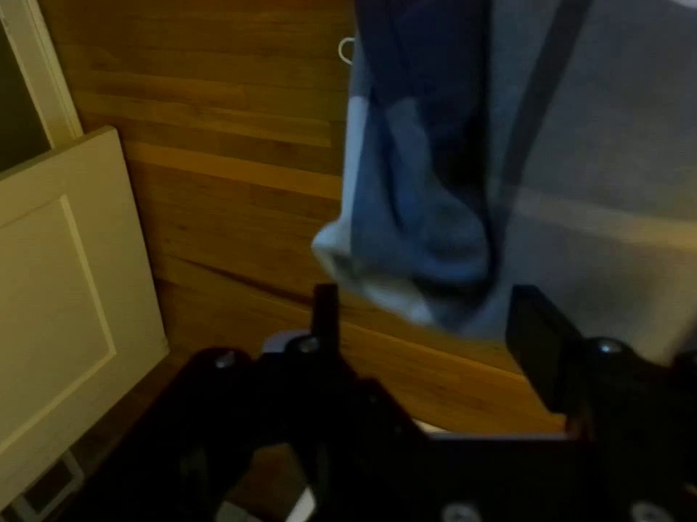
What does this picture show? A black gripper reaches toward a blue, grey and white cloth in a dim room with wooden planks and a cream-coloured panel on the left.
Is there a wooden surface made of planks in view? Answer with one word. Yes
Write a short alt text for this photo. A dark gripper in front of hanging blue and grey fabric, with wood planks and a cream panel behind.
Would you say the spot at pixel <55, 65> is behind the spot at pixel <240, 328>, depth-wise, from the camera's view? no
